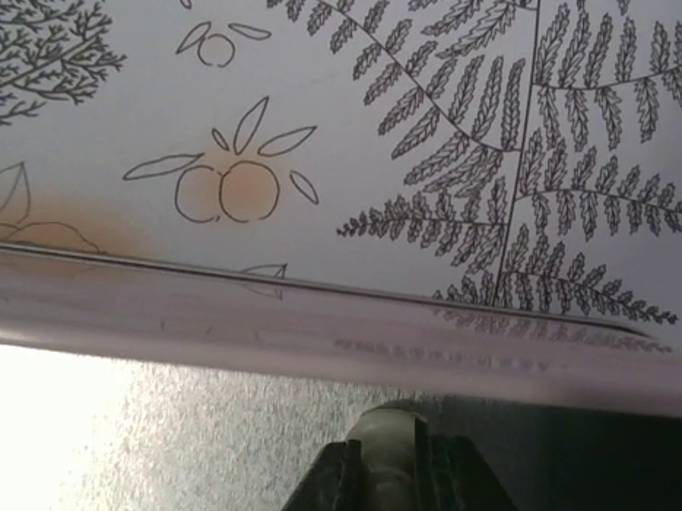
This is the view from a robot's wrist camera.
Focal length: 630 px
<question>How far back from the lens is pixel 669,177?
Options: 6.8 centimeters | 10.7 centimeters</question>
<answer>10.7 centimeters</answer>
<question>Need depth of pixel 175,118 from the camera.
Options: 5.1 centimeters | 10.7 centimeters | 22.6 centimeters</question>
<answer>10.7 centimeters</answer>
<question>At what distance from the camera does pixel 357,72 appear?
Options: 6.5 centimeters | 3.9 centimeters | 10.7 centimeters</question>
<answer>10.7 centimeters</answer>
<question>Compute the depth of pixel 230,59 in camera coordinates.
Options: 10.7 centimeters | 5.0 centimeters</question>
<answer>10.7 centimeters</answer>
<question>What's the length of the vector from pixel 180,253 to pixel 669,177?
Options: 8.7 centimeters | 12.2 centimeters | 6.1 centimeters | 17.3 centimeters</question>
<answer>8.7 centimeters</answer>
